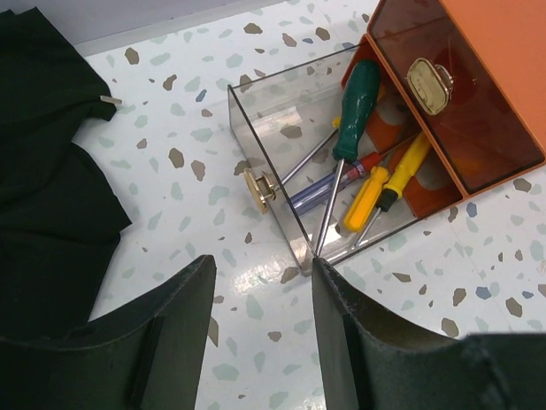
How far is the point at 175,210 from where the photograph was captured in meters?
0.305

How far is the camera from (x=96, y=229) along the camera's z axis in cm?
26.5

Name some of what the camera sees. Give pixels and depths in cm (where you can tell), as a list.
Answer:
- clear bin (259, 135)
- brass latch (428, 81): 23.1 cm

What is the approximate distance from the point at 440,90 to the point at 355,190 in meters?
0.126

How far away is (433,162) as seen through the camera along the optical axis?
34.4 cm

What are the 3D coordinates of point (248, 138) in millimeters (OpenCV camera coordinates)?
(-20, -54, 285)

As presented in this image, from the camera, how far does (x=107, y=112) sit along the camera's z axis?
314 millimetres

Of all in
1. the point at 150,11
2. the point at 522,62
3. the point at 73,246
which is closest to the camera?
the point at 522,62

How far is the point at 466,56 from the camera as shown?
212 mm

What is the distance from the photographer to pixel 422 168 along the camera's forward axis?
34.1 centimetres

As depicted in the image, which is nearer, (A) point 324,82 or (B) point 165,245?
(B) point 165,245

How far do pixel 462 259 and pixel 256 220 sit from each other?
20.0 cm

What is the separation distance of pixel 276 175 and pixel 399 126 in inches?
6.77

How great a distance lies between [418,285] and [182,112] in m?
0.274

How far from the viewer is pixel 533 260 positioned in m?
0.332

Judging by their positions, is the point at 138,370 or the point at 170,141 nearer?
the point at 138,370

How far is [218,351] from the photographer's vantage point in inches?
10.87

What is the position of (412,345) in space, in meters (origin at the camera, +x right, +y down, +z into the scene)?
(0.025, 0.025, 0.060)
